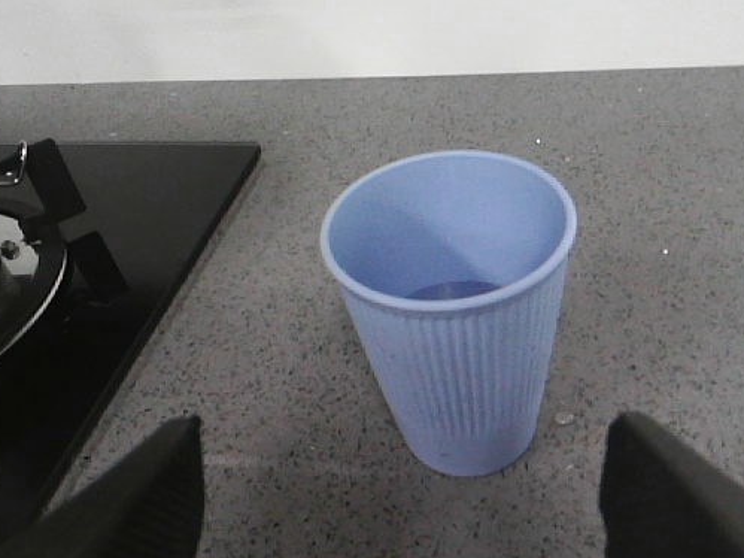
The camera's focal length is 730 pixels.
The length of the pale blue ribbed cup is what? Measure in metres.
0.114
Could you estimate how far the pale blue ribbed cup is from the camera? Measure in metres.
0.283
